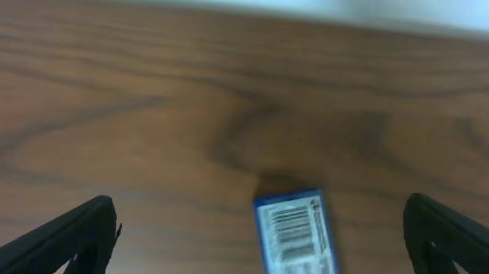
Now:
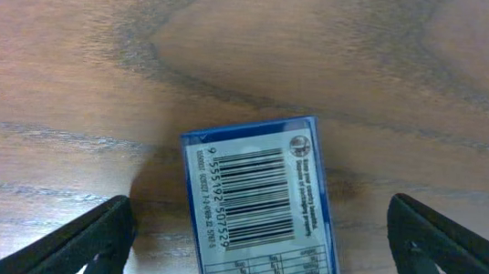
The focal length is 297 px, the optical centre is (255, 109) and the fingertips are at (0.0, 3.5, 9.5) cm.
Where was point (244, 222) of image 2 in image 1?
[289, 246]
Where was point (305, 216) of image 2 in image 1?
[319, 241]
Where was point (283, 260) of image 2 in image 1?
[310, 266]
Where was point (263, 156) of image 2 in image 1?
[297, 210]
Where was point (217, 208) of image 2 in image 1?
[275, 239]
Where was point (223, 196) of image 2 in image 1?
[278, 232]
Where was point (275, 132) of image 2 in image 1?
[303, 198]
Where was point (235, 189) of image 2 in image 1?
[284, 228]
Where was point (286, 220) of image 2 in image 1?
[310, 244]
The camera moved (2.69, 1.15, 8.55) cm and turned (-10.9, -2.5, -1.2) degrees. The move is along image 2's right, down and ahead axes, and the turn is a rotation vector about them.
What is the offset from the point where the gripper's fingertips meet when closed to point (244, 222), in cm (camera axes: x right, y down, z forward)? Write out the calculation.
Match in image 1: (289, 246)
Lens distortion: small
Without the rotation = (289, 246) rotated by (10.9, 2.5, 1.2) degrees = (297, 184)
Parallax in x = 297 - 244 = 53 px
Pixels from centre = 297 - 255 = 42 px
Depth = (focal length * move right - pixels from centre * move ahead) / parallax = (297 * 2.69 - 42 * 8.55) / 53 = (798.93 - 359.1) / 53 = 439.83 / 53 = 8.3 cm
Right of the camera = (x - centre x) * depth / focal length = (244 - 255) * 8.3 / 297 = -0.3 cm
Down from the camera = (y - centre y) * depth / focal length = (222 - 109) * 8.3 / 297 = 3.2 cm
Offset = (right, down, depth) - fingertips = (-0.3, 3.2, 8.3) - (0.0, 3.5, 9.5) = (-0.3, -0.3, -1.2) cm
Is that point where the fingertips would close? yes
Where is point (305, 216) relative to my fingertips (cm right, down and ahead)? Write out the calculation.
Match in image 1: (319, 241)
Lens distortion: small
Without the rotation = (319, 241) rotated by (10.9, 2.5, 1.2) degrees = (326, 180)
Parallax in y = 180 - 216 = -36 px
Pixels from centre = 180 - 109 = 71 px
Depth = (focal length * move down - pixels from centre * move ahead) / parallax = (297 * 1.15 - 71 * 8.55) / (-36) = (341.55 - 607.05) / (-36) = -265.5 / (-36) = 7.4 cm
Right of the camera = (x - centre x) * depth / focal length = (305 - 255) * 7.4 / 297 = 1.2 cm
Down from the camera = (y - centre y) * depth / focal length = (216 - 109) * 7.4 / 297 = 2.7 cm
Offset = (right, down, depth) - fingertips = (1.2, 2.7, 7.4) - (0.0, 3.5, 9.5) = (1.2, -0.8, -2.1) cm
Is that point where the fingertips would close? maybe
